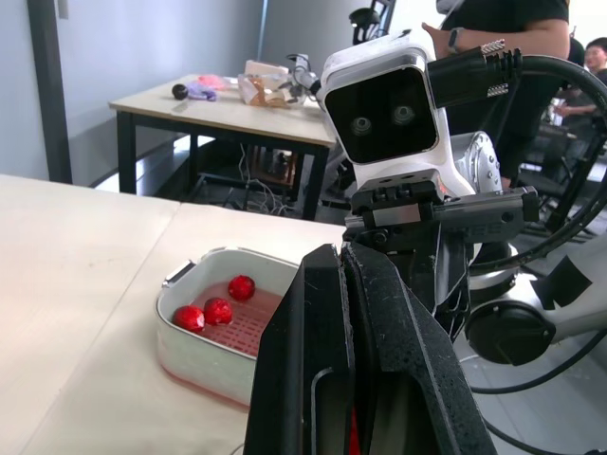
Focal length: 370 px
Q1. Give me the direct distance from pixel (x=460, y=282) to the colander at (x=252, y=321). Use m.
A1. 0.291 metres.

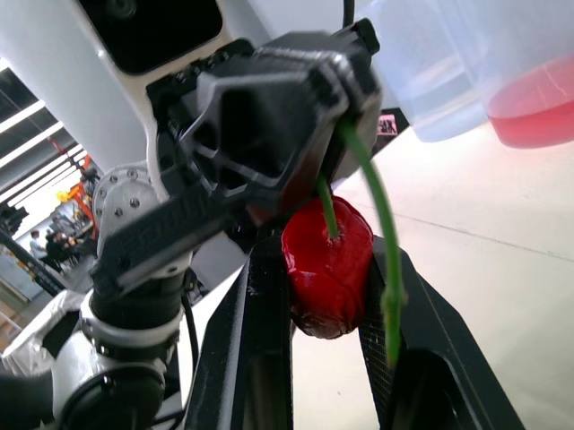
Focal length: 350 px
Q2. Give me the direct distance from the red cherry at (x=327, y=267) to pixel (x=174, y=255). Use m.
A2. 0.052 metres.

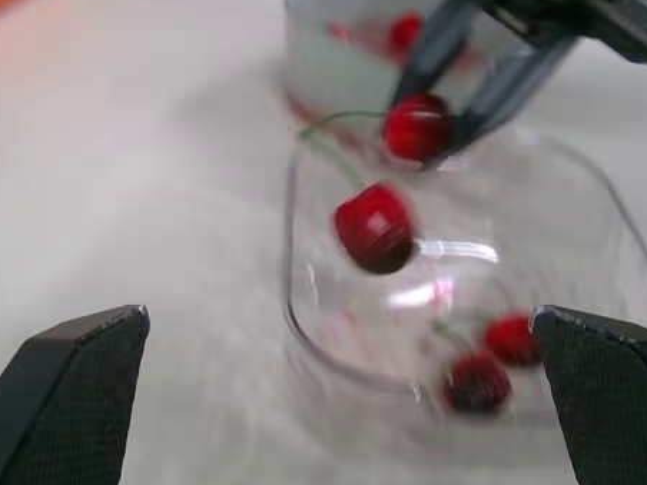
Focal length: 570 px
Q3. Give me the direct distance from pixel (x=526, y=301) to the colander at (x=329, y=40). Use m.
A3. 0.189 metres.

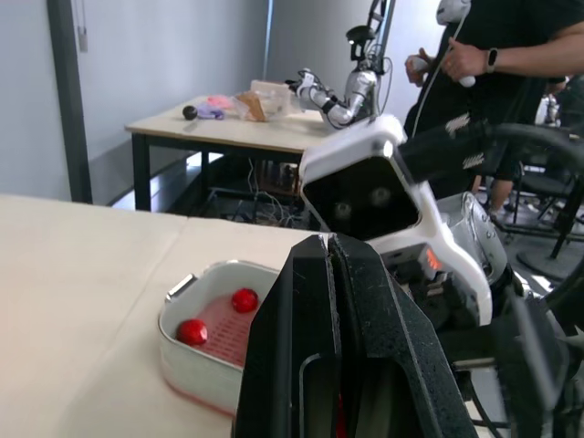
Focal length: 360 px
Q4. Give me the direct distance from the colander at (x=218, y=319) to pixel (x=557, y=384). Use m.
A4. 0.325 metres.

